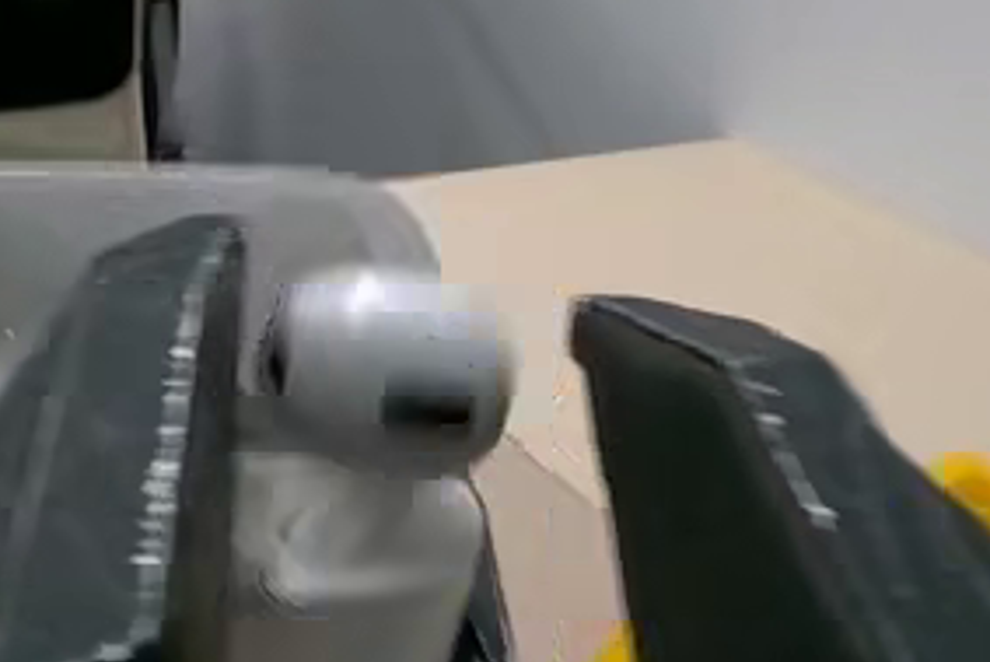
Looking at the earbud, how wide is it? 0.018m
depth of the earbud 0.097m
